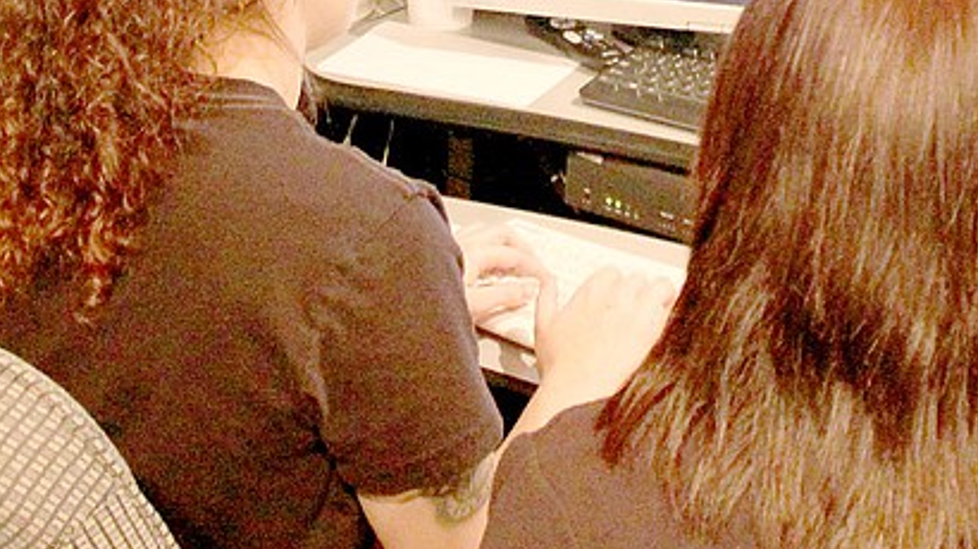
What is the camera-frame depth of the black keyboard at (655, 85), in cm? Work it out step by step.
Opposite edges: (582, 85), (704, 116)
Real size parallel to the image plane ≈ 13.2 cm
Size in the image = √((704 − 582)² + (116 − 85)²) = 126 px
Focal length ≈ 1930 px
Depth = focal length × real size ÷ size in the image = 1930 × 13.2 ÷ 126 = 202.2 cm
